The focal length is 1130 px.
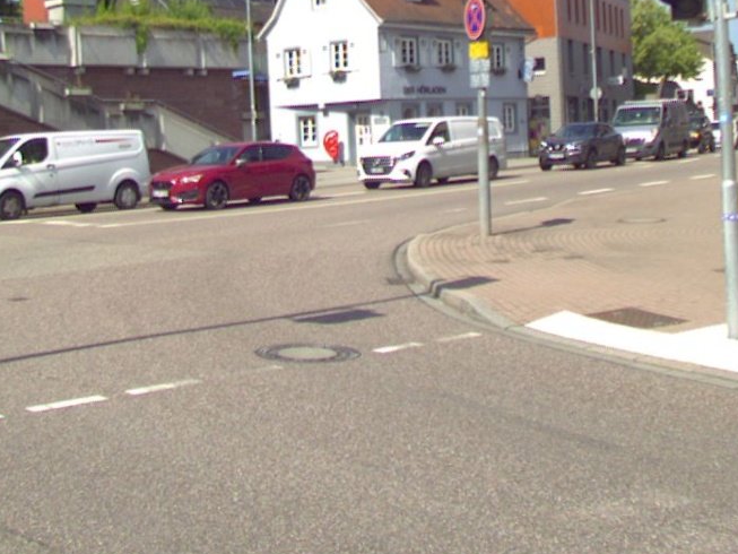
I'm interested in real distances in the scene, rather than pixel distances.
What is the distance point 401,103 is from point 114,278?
3321 cm

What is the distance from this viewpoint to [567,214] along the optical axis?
2145cm

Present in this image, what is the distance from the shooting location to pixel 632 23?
7959cm

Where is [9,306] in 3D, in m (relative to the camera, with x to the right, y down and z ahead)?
(-3.54, 0.29, 10.93)

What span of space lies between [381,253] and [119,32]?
73.3ft

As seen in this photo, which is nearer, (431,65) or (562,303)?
(562,303)

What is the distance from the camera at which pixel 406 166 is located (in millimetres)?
29751

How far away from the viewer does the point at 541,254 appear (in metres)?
14.4

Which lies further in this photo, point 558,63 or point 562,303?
point 558,63

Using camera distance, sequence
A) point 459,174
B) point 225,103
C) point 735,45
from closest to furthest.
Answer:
point 735,45, point 459,174, point 225,103

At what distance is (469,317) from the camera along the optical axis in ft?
34.4

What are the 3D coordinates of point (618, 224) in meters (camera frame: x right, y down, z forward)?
(4.04, -0.88, 18.85)

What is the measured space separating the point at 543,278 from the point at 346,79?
114ft

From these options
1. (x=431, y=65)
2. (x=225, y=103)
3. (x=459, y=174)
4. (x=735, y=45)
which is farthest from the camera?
(x=431, y=65)

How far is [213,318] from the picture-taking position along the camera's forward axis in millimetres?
10402

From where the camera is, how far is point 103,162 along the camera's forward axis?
26874mm

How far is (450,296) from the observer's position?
36.4 feet

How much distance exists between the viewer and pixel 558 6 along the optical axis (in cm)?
5846

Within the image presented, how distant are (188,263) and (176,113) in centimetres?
2375

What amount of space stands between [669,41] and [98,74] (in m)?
54.9

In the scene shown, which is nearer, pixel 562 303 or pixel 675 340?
pixel 675 340

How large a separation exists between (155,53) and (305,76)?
11725 millimetres

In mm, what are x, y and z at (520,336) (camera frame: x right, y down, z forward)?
(1225, 455, 9523)
